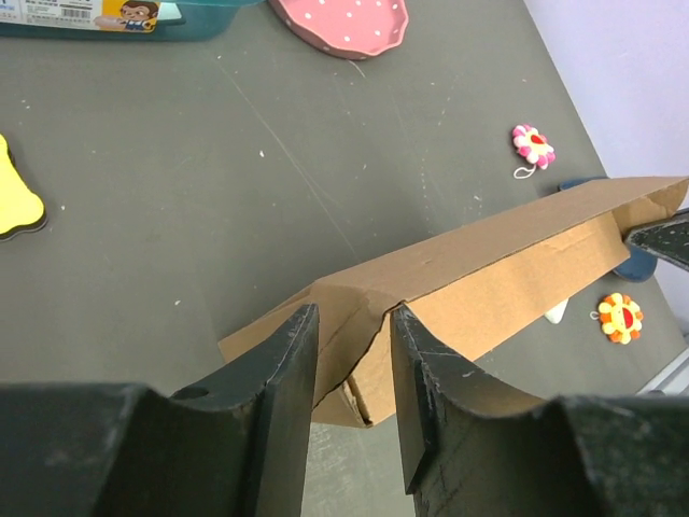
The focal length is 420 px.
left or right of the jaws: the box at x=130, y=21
left
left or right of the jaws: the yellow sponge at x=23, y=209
left
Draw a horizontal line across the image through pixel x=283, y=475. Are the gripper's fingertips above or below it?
above
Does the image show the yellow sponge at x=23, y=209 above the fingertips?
yes
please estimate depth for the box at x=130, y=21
0.333 m
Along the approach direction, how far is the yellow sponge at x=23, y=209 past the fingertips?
0.120 m
